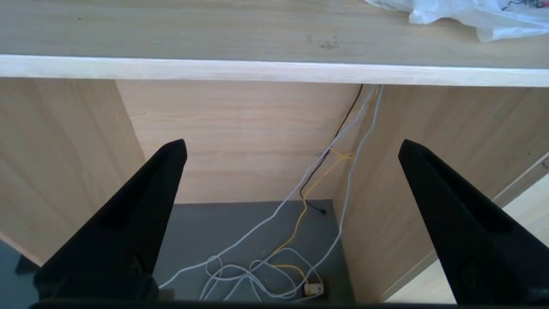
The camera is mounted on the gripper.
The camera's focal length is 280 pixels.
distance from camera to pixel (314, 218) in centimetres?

approx. 117.1 cm

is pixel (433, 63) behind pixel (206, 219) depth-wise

nope

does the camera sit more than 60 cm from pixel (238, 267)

yep

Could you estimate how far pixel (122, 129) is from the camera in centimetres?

approx. 79.2 cm

